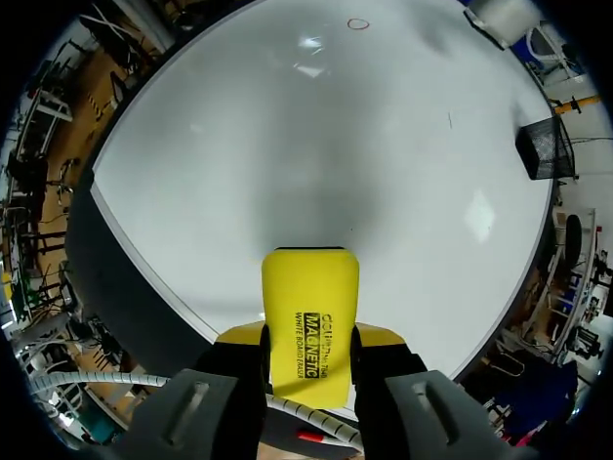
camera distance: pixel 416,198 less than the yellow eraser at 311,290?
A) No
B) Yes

A)

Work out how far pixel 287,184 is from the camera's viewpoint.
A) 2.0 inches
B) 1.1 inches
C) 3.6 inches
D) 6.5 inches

D)

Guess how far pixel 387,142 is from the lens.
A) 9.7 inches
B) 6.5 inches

B)

